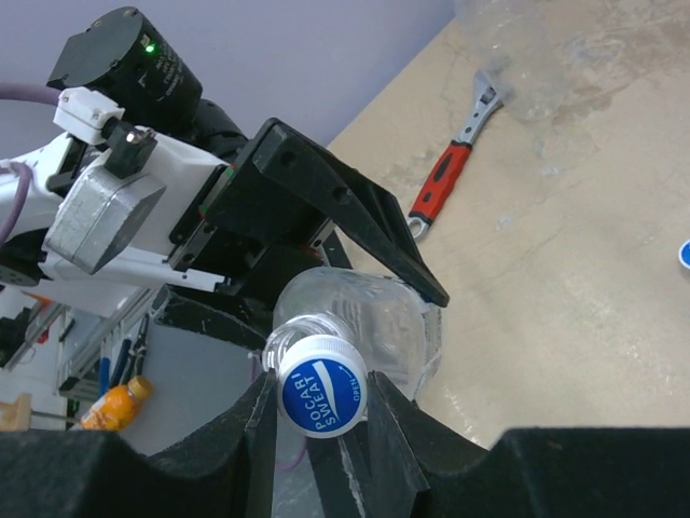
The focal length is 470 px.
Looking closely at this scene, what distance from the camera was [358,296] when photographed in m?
0.206

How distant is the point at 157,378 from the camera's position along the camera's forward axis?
0.821 metres

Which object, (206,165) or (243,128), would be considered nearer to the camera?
(206,165)

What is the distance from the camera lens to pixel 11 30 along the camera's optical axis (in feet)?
1.832

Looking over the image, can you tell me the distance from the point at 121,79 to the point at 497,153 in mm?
425

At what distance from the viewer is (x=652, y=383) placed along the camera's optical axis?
36.3 cm

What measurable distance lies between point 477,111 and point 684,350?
13.54 inches

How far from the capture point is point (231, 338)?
25.5 centimetres

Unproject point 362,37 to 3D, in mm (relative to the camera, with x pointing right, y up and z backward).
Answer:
(26, 329, -698)

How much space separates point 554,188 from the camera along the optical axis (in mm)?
481

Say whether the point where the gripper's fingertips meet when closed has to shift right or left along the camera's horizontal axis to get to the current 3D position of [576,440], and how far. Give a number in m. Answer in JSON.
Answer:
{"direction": "right", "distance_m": 0.023}

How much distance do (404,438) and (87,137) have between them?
0.562 ft

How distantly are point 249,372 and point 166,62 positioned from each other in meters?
0.494

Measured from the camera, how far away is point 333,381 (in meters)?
0.130

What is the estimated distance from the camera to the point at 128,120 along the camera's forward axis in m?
0.253

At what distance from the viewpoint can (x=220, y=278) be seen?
28.8 centimetres

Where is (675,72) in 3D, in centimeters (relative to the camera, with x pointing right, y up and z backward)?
(31.2, 17.5, -44.7)

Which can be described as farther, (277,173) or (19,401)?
(19,401)

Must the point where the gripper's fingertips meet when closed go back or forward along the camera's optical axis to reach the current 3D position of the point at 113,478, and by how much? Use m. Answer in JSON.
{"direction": "back", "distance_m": 0.115}

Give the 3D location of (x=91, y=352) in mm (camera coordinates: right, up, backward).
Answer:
(-648, -238, -1166)

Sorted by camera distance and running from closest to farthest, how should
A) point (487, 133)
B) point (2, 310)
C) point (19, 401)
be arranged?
point (487, 133) → point (2, 310) → point (19, 401)

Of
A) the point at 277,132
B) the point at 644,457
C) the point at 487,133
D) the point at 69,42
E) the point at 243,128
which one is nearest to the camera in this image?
the point at 644,457

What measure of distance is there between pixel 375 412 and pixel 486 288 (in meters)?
0.413

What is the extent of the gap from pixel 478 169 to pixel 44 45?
1.845 feet

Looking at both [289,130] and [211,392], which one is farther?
[211,392]

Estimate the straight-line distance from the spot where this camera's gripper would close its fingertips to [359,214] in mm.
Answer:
108

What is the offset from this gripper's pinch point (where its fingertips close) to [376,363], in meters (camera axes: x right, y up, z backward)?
(0.020, -0.006, -0.050)
